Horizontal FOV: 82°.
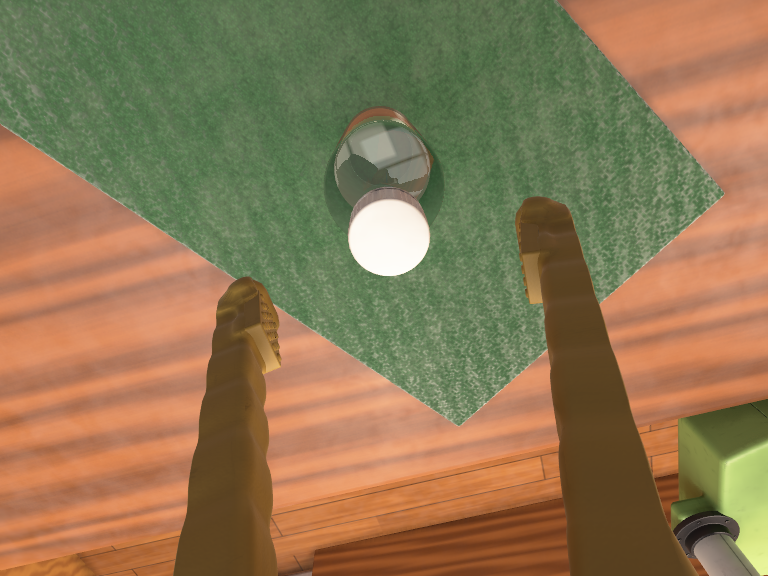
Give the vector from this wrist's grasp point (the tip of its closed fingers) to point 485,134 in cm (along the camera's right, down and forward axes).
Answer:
(9.0, -13.1, 23.0)

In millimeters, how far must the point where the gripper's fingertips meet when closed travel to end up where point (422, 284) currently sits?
296

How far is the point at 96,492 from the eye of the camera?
1.959ft

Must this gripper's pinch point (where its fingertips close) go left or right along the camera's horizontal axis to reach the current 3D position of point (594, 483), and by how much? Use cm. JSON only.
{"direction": "right", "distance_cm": 2.7}

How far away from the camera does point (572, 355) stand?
8.7 centimetres

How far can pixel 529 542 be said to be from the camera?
1656 mm

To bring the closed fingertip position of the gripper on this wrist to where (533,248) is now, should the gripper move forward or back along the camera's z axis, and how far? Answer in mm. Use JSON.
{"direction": "back", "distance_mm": 42}

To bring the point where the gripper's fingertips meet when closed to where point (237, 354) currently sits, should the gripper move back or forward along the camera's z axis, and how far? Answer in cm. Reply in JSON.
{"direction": "back", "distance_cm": 4.7}

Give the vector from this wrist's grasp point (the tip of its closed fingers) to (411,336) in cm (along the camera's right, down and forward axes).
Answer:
(2.8, 6.3, 32.1)

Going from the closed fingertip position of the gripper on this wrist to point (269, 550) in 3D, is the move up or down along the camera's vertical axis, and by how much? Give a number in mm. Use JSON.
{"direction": "down", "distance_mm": 55}

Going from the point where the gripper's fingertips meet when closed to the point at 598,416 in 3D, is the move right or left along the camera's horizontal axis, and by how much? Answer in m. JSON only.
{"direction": "right", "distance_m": 0.033}

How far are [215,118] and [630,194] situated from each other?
0.395 m

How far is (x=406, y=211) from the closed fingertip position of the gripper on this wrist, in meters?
0.022

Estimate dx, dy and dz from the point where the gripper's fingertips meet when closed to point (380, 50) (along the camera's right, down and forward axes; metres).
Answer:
(-0.006, -0.191, 0.199)

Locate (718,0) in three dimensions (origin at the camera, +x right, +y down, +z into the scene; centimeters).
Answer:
(27.8, -23.9, 36.9)

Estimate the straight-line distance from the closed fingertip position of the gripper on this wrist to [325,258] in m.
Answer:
0.286

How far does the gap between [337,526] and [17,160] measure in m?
1.796

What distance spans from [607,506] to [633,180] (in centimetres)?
44.1

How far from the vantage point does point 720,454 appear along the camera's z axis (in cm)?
57.0

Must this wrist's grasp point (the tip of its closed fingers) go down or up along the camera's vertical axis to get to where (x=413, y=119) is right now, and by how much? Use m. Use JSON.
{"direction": "up", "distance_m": 0.142}
